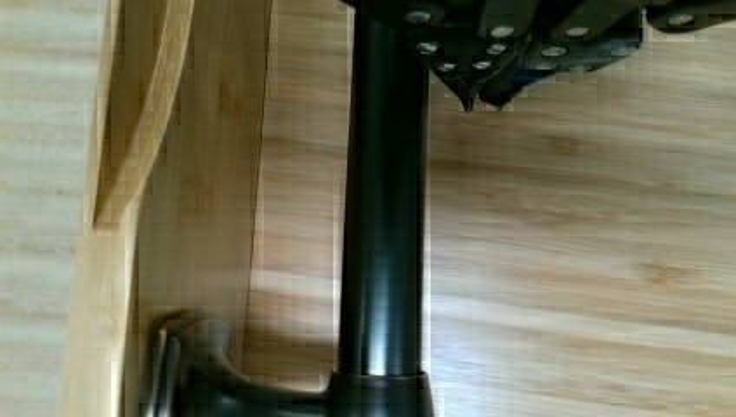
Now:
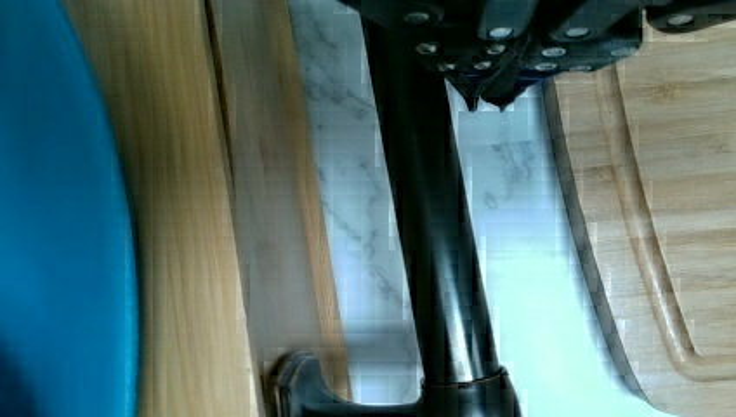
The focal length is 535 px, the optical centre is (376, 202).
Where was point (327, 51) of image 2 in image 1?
out of view
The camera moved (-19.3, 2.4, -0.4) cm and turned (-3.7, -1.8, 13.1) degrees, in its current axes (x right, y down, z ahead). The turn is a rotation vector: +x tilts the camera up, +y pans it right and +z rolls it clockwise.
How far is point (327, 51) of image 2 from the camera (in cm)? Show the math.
In image 1: out of view, so can't triangulate
Estimated depth ≈ 28.6 cm
